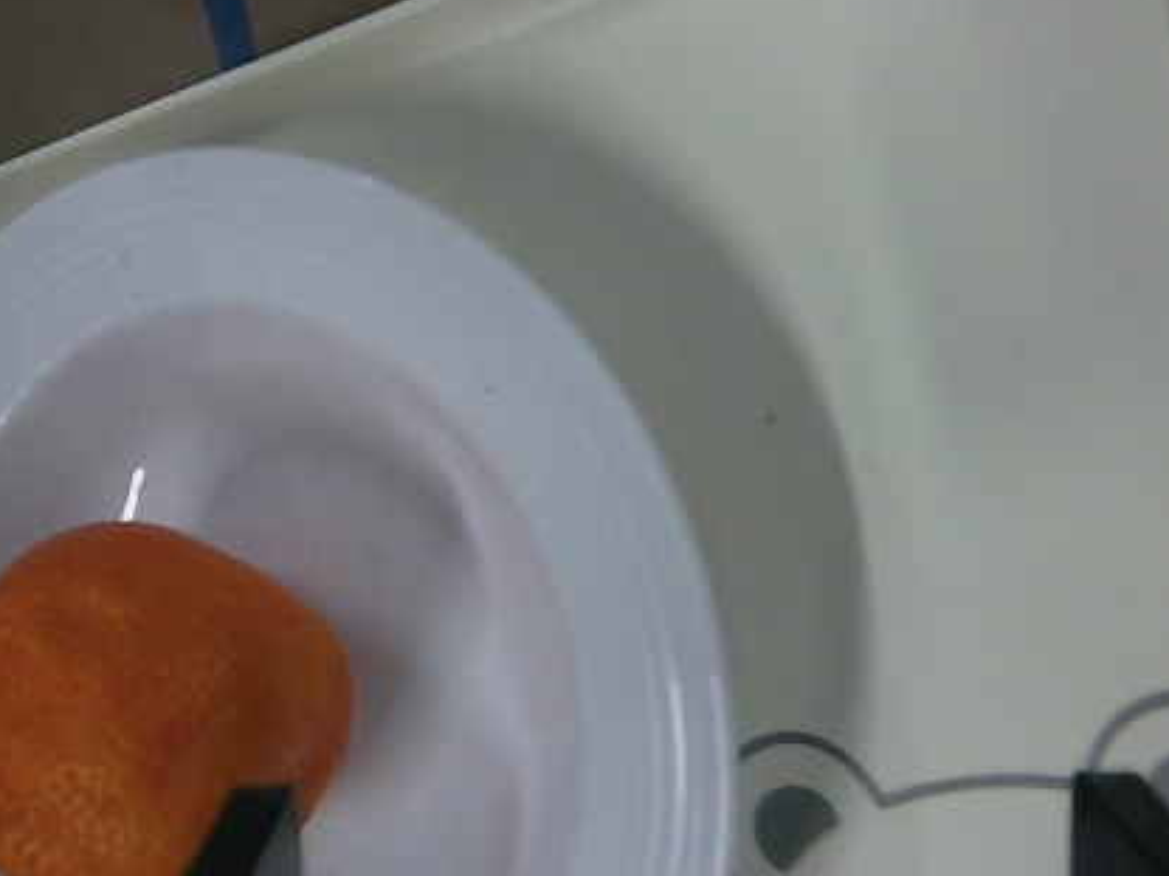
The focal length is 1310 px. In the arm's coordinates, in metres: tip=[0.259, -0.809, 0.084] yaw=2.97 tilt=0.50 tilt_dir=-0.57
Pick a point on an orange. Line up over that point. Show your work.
Orange: at (133, 677)
Going straight down, the gripper lands at: (857, 690)
Error right in the picture ≈ -0.111 m
Error up in the picture ≈ 0.006 m
Picture right, in the arm's axes = (cos(yaw), sin(yaw)) = (cos(2.97), sin(2.97)) = (-0.985, 0.171)
Picture up, in the arm's axes = (-sin(yaw), cos(yaw)) = (-0.171, -0.985)
Move = error right × picture right + error up × picture up = -0.111 × (-0.985, 0.171) + 0.006 × (-0.171, -0.985) = (0.108, -0.025) m
Goal = tip + move = (0.259, -0.809) + (0.108, -0.025) = (0.367, -0.834) m
Length of the move = √(0.108² + (-0.025)²) = 0.111 m
Lined up before the move (within 0.02 m)? 0.111 ≥ 0.02, so no
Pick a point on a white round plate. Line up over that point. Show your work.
White round plate: at (246, 350)
Going straight down, the gripper lands at: (857, 690)
Error right in the picture ≈ -0.118 m
Error up in the picture ≈ 0.066 m
Picture right, in the arm's axes = (cos(yaw), sin(yaw)) = (cos(2.97), sin(2.97)) = (-0.985, 0.171)
Picture up, in the arm's axes = (-sin(yaw), cos(yaw)) = (-0.171, -0.985)
Move = error right × picture right + error up × picture up = -0.118 × (-0.985, 0.171) + 0.066 × (-0.171, -0.985) = (0.105, -0.085) m
Goal = tip + move = (0.259, -0.809) + (0.105, -0.085) = (0.364, -0.894) m
Length of the move = √(0.105² + (-0.085)²) = 0.135 m
Lined up before the move (within 0.02 m)? 0.135 ≥ 0.02, so no
